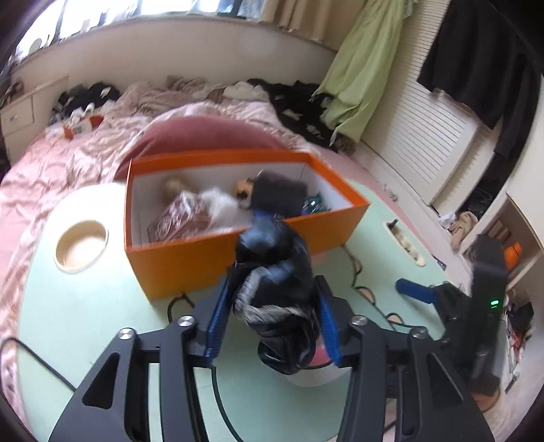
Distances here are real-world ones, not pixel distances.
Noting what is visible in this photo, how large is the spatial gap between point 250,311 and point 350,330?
0.04 metres

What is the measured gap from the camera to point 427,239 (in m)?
0.68

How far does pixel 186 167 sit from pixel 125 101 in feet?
3.20

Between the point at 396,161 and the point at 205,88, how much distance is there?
1.08 metres

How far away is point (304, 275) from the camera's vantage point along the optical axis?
0.317 ft

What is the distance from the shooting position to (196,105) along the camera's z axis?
556mm

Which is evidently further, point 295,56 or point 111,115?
point 295,56

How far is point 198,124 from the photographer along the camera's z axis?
30.3 centimetres

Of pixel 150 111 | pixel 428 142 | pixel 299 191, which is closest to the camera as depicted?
pixel 299 191

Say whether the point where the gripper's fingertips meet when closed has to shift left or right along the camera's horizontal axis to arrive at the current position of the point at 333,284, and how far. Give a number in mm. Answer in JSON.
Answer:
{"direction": "right", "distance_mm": 67}

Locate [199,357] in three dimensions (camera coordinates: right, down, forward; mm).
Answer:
(-25, 46, 61)

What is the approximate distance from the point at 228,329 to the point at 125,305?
0.303ft

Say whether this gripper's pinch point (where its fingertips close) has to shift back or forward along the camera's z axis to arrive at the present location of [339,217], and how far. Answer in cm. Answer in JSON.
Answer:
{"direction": "forward", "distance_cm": 6.6}

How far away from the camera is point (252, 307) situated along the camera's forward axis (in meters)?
0.09

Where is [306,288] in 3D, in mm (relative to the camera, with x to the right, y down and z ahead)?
(17, 29, 95)

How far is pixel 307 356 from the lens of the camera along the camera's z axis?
0.300ft

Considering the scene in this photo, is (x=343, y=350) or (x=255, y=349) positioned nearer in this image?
(x=343, y=350)

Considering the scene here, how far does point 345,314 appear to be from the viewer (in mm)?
80

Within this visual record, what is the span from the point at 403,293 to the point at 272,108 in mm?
775

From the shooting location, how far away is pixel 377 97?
2.548ft

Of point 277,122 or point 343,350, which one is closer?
point 343,350

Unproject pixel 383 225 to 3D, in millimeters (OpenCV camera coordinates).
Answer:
(190, -4, 318)

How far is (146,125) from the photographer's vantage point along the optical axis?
0.61 metres

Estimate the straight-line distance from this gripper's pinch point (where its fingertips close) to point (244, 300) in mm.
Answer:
39

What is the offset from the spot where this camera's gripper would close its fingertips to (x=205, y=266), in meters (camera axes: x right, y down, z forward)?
(-0.049, -0.005, 0.020)

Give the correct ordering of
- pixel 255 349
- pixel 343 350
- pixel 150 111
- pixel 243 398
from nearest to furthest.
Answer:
pixel 343 350, pixel 243 398, pixel 255 349, pixel 150 111

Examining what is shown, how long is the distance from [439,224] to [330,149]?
66.2 cm
